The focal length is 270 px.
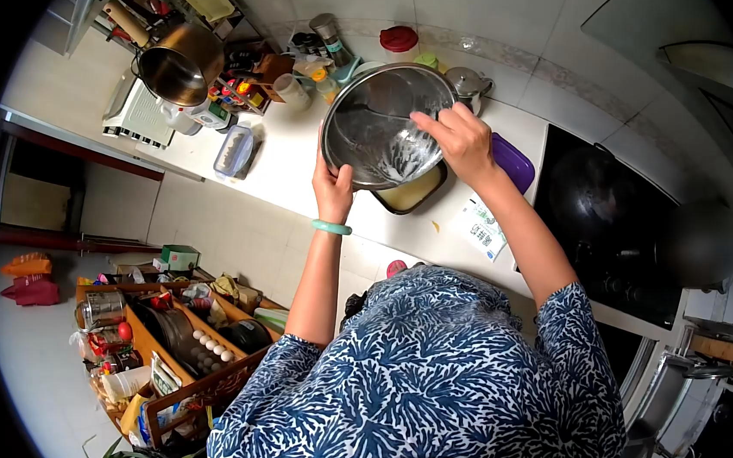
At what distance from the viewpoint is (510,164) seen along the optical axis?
631 mm

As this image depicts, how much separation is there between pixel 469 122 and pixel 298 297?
36.2 cm

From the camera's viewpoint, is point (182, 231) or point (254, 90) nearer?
point (254, 90)

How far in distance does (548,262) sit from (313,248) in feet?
1.167

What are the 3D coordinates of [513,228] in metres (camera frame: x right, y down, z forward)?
(0.207, -0.002, 0.333)

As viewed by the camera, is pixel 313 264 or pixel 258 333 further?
pixel 258 333

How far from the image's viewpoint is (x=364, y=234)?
76.6 cm

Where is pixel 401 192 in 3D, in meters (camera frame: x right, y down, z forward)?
(0.081, -0.085, 0.606)

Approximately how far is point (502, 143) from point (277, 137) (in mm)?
706

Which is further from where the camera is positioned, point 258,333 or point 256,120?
point 258,333

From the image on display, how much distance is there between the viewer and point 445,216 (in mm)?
662

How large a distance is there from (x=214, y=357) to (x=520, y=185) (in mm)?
1290

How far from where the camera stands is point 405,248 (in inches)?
27.76

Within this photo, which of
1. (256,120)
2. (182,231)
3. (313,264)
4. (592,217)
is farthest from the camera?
(182,231)

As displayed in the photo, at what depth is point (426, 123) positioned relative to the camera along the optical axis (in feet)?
1.043

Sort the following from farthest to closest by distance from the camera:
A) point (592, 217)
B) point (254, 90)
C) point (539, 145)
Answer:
1. point (254, 90)
2. point (539, 145)
3. point (592, 217)

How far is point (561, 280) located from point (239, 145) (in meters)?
0.890

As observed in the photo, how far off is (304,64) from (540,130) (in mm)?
752

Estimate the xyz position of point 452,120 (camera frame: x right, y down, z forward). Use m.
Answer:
(0.109, -0.141, 0.308)

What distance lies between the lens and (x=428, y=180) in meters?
0.589

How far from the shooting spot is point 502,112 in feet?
2.157

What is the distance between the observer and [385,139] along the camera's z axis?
19.79 inches

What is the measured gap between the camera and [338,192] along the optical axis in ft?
1.296
